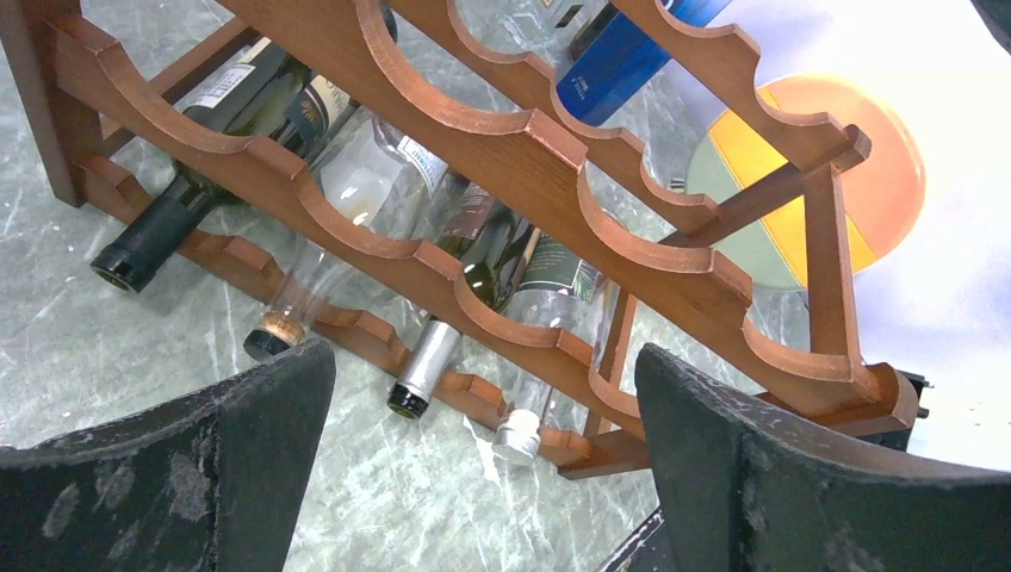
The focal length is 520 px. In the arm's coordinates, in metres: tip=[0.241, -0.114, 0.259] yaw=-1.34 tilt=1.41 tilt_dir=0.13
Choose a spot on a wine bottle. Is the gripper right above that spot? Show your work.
Wine bottle: at (489, 237)
Where the gripper would land: (306, 469)
Offset right in the picture: about 0.091 m
Offset up in the picture: about 0.170 m
Picture right, in the arm's axes = (cos(yaw), sin(yaw)) = (cos(-1.34), sin(-1.34)) = (0.229, -0.973)
Picture up, in the arm's axes = (-sin(yaw), cos(yaw)) = (0.973, 0.229)
Move = offset right * picture right + offset up * picture up = 0.091 * (0.229, -0.973) + 0.170 * (0.973, 0.229) = (0.186, -0.050) m
Goal = tip + move = (0.241, -0.114) + (0.186, -0.050) = (0.427, -0.164) m
Distance to move = sqrt(0.186^2 + (-0.050)^2) = 0.193 m
Lined up (within 0.02 m)? 0.193 >= 0.02, so no
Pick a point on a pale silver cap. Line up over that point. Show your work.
Pale silver cap: at (518, 435)
Where the gripper would land: (306, 469)
Offset right in the picture: about 0.132 m
Offset up in the picture: about 0.028 m
Picture right, in the arm's axes = (cos(yaw), sin(yaw)) = (cos(-1.34), sin(-1.34)) = (0.229, -0.973)
Picture up, in the arm's axes = (-sin(yaw), cos(yaw)) = (0.973, 0.229)
Move = offset right * picture right + offset up * picture up = 0.132 * (0.229, -0.973) + 0.028 * (0.973, 0.229) = (0.057, -0.122) m
Goal = tip + move = (0.241, -0.114) + (0.057, -0.122) = (0.298, -0.236) m
Distance to move = sqrt(0.057^2 + (-0.122)^2) = 0.135 m
Lined up to begin with (within 0.02 m)? 0.135 >= 0.02, so no
